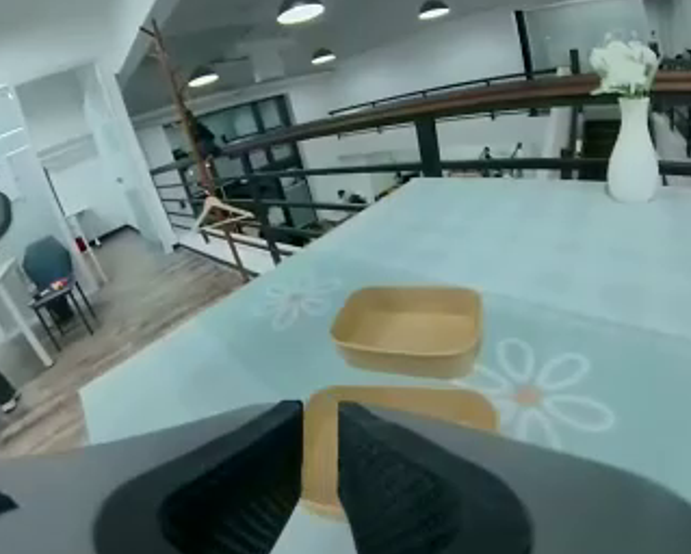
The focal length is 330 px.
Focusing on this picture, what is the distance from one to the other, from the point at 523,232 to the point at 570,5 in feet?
21.597

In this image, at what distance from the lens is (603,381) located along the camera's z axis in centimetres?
27.6

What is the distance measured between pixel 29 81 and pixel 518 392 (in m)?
4.055

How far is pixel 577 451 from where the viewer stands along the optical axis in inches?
9.16

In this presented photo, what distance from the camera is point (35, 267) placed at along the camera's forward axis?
1906mm

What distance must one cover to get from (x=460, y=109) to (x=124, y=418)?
3.489 feet

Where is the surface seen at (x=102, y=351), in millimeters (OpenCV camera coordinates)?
(-1708, 574, 1989)

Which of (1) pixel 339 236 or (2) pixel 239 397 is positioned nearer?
(2) pixel 239 397

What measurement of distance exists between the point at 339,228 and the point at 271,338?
0.381 metres

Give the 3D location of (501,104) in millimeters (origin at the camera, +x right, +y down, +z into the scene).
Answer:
(439, -464, 795)

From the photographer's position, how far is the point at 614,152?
0.523 m

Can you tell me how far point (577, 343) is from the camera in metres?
0.325

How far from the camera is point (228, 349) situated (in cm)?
46.2

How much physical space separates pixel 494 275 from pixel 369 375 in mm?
245

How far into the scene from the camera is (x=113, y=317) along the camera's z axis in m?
2.407

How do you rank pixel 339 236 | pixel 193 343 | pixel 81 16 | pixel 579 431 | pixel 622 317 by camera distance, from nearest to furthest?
1. pixel 579 431
2. pixel 622 317
3. pixel 193 343
4. pixel 339 236
5. pixel 81 16

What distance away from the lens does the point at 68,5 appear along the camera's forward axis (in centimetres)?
192.2

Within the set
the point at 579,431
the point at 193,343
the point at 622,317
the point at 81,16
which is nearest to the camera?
the point at 579,431

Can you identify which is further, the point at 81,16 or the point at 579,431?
the point at 81,16

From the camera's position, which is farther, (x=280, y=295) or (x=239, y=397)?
(x=280, y=295)

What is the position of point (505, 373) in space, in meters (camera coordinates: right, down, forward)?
(0.166, 0.102, 0.324)

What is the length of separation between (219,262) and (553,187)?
8.554 feet

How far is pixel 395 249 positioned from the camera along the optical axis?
2.004 feet
